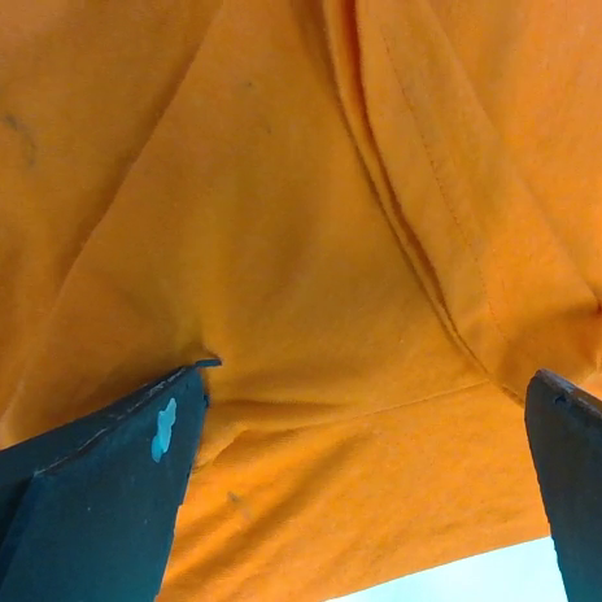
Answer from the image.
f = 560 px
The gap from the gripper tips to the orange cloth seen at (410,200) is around 2.0 inches.
